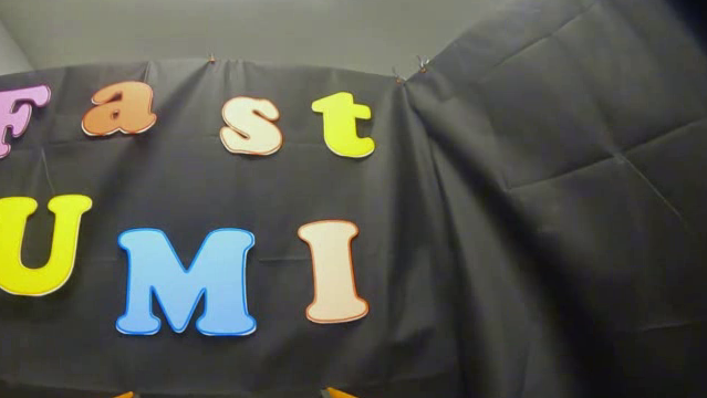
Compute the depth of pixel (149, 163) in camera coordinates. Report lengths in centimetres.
83.9 centimetres
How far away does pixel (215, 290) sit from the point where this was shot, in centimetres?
74.4 centimetres
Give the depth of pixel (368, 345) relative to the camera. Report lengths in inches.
31.9 inches
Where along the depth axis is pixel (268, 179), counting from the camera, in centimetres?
93.1 centimetres
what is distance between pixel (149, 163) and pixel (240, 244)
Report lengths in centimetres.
36.4 centimetres
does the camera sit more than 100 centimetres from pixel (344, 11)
yes
